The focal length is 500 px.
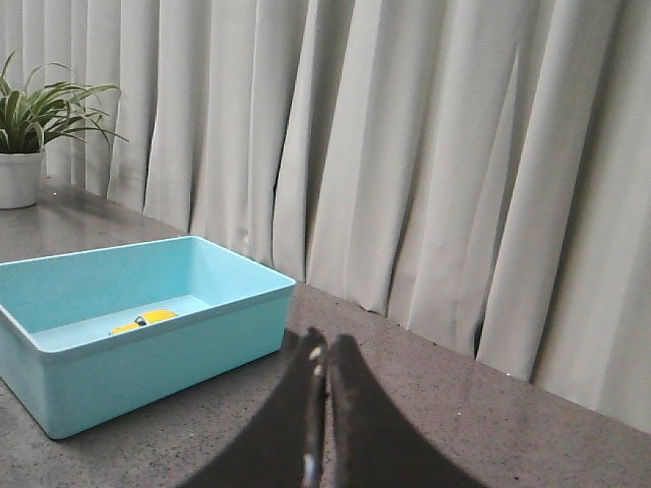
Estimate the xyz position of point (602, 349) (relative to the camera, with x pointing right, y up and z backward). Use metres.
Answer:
(0.347, -0.147, -0.639)

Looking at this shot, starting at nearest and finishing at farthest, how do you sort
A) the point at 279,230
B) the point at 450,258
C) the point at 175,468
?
1. the point at 175,468
2. the point at 450,258
3. the point at 279,230

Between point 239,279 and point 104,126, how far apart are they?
0.803 m

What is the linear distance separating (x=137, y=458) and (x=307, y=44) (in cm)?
67.0

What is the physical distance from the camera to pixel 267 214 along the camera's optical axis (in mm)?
986

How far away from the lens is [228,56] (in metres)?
0.999

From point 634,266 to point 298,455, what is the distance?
0.653m

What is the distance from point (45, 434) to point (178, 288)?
0.344m

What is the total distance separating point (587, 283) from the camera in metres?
0.654

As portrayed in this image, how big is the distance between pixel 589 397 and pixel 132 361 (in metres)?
0.566

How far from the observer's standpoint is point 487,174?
691 mm

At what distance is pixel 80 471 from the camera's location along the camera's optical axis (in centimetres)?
44.1

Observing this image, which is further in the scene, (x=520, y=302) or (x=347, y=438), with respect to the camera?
(x=520, y=302)

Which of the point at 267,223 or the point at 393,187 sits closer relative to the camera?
the point at 393,187

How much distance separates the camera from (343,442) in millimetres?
81

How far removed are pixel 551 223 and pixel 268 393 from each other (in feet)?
1.380

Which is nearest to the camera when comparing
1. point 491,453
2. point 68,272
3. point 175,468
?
point 175,468

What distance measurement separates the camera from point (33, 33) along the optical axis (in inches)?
55.90

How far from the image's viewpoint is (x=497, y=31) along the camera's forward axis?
65.7cm

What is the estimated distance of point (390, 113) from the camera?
0.793 m

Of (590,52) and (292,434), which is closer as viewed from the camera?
(292,434)

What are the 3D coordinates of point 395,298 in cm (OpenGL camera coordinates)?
(11.1, -11.0, -84.2)

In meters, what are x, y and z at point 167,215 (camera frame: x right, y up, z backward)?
(-0.390, 0.044, -1.202)
